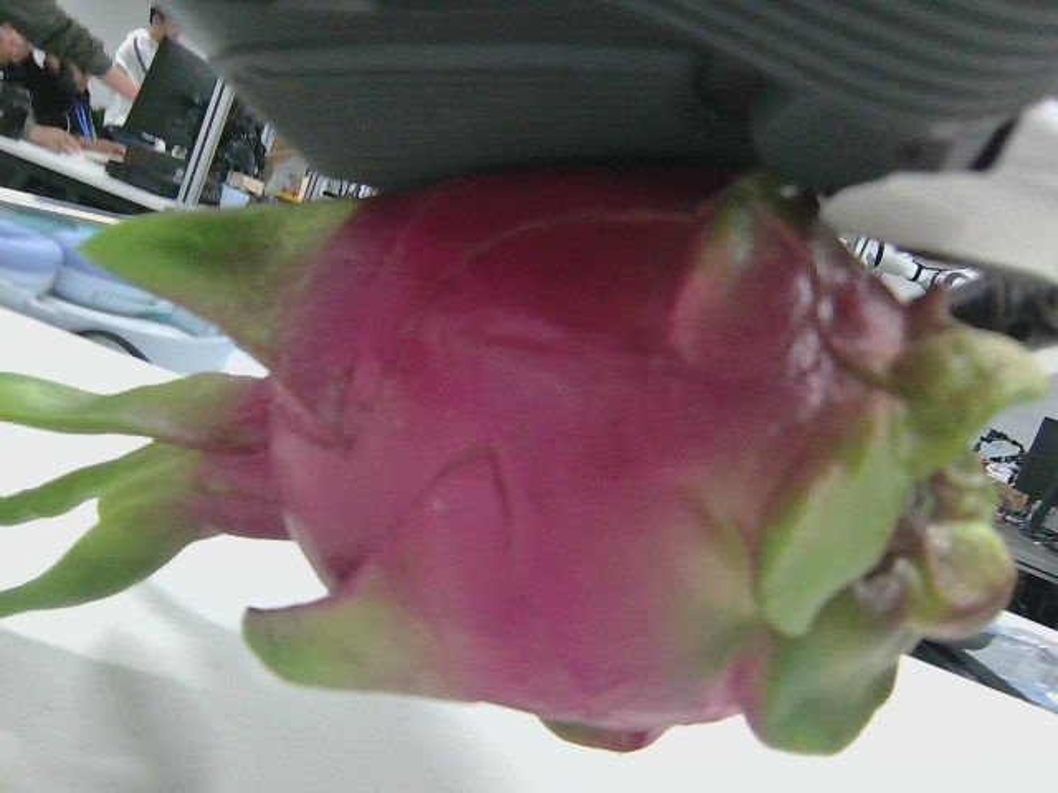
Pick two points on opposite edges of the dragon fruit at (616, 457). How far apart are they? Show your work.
Actual size ~ 14.8 cm
Edges: (138, 450), (978, 464)
Size in the image = sqrt((978 - 138)**2 + (464 - 450)**2) = 840 px
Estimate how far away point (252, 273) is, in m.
0.113
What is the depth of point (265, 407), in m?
0.126
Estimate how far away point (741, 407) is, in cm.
9.0
